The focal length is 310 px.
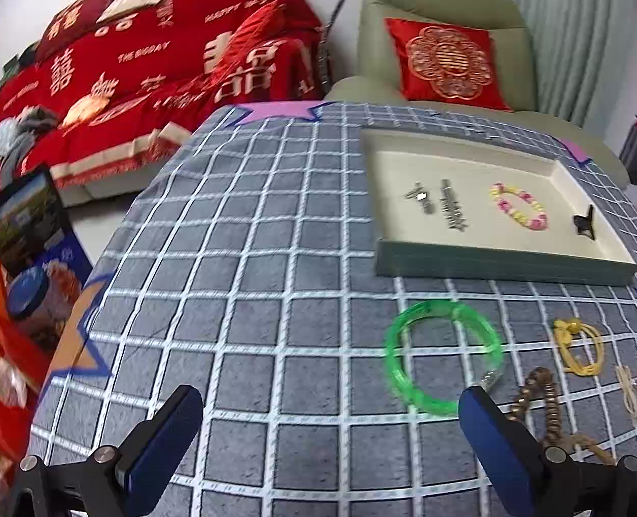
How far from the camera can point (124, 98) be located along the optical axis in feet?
3.978

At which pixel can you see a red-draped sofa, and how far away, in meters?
(149, 79), 1.218 meters

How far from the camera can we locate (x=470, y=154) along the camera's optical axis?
0.354m

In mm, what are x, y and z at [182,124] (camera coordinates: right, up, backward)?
(-440, 449, -892)

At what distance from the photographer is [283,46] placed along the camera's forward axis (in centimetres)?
75.1

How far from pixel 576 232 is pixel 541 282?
0.125 meters

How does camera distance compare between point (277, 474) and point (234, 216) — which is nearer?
point (277, 474)

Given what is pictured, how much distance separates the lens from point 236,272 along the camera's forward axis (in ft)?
0.761

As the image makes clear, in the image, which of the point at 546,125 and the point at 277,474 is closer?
the point at 277,474

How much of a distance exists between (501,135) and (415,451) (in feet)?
1.713

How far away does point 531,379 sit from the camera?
5.76 inches

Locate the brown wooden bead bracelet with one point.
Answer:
(542, 401)

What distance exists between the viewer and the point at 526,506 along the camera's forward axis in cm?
4.4

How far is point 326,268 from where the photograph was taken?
232mm

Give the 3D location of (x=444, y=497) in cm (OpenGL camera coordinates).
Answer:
(6.6, -12.2, -11.8)

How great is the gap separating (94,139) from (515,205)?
132.1 centimetres

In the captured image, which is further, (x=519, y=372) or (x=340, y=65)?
(x=340, y=65)

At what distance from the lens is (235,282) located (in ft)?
0.740

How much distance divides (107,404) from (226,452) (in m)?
0.092
